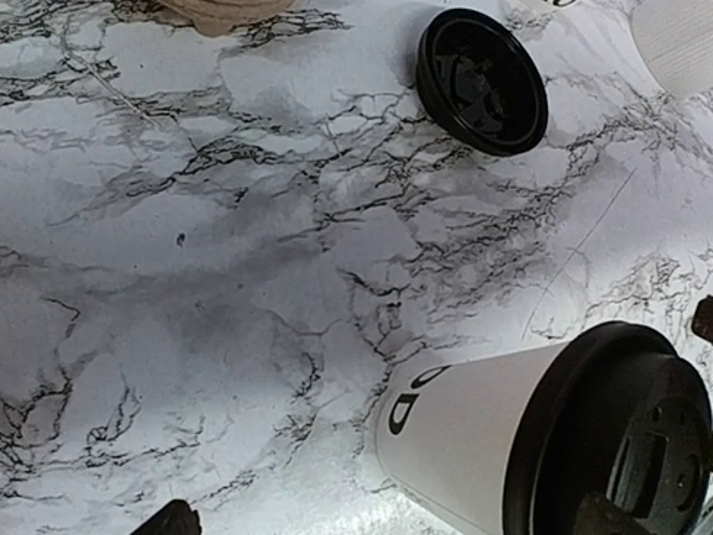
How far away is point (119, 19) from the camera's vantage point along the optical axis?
0.636 feet

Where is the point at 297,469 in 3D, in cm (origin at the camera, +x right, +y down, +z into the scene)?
(-2.6, 8.5, 19.5)

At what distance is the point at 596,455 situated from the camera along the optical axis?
10.4 centimetres

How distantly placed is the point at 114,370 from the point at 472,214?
0.188m

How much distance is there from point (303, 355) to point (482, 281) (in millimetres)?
103

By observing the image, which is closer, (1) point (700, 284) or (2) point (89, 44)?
(2) point (89, 44)

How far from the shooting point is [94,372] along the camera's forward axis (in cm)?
17.0

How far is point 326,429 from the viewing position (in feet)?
0.668

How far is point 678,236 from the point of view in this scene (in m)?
0.345

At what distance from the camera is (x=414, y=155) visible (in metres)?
0.246

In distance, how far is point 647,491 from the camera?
0.109 meters

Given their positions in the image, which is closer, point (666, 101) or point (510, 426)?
point (510, 426)

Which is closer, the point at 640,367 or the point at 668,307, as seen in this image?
the point at 640,367

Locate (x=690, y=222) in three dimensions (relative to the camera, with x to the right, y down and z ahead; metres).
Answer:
(0.288, -0.040, 0.358)

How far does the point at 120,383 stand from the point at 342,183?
131mm

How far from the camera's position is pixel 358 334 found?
21.7 centimetres

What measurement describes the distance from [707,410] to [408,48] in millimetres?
230
